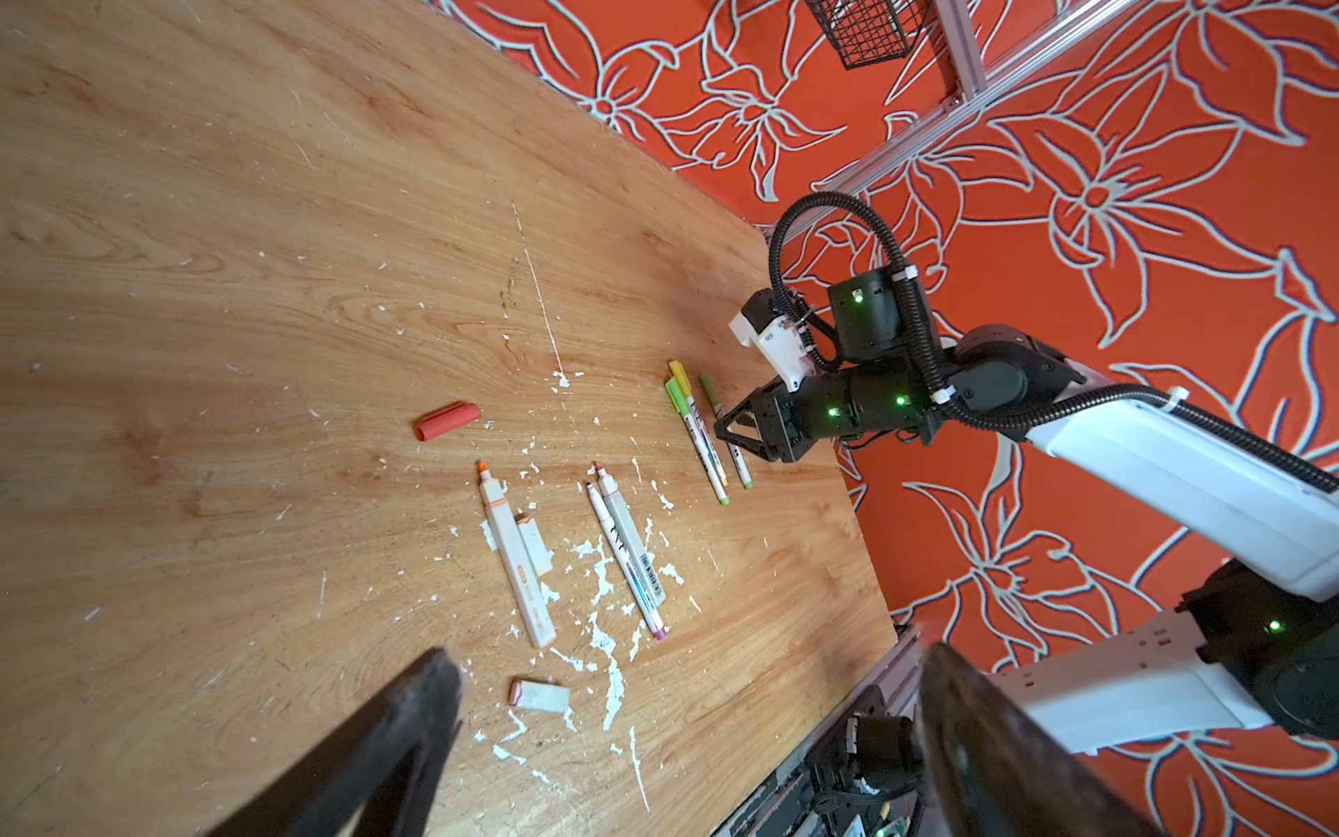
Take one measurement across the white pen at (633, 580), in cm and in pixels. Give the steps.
Real span: about 13.1 cm
Opposite edges: (586, 484), (662, 638)
Span in pixels = sqrt((662 - 586)^2 + (638 - 484)^2) = 172 px
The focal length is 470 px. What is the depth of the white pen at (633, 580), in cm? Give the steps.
Distance from the camera = focal length * real span / span in pixels = 470 * 13.1 / 172 = 35.8 cm
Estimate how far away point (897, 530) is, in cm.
81.6
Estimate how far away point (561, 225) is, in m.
0.481
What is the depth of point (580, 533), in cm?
36.7
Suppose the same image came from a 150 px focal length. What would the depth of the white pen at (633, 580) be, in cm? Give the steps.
Distance from the camera = focal length * real span / span in pixels = 150 * 13.1 / 172 = 11.4 cm
